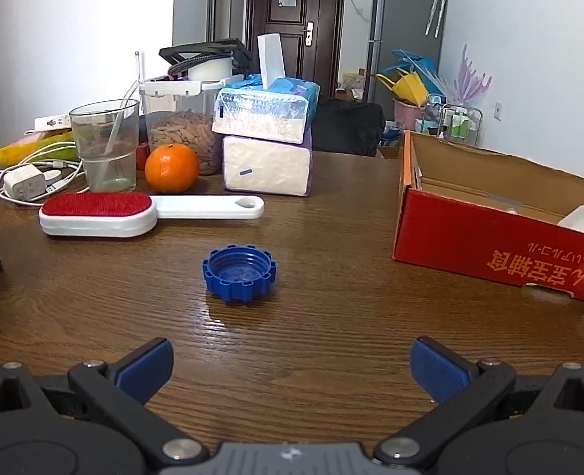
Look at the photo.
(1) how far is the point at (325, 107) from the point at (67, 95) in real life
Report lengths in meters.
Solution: About 2.226 meters
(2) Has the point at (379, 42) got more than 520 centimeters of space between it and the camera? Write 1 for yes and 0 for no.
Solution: 0
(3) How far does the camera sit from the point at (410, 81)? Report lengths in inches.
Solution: About 94.5 inches
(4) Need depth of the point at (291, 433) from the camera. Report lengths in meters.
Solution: About 0.179 meters
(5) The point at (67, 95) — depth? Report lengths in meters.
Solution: About 2.500 meters
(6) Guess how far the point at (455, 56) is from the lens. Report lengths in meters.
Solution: About 2.258 meters
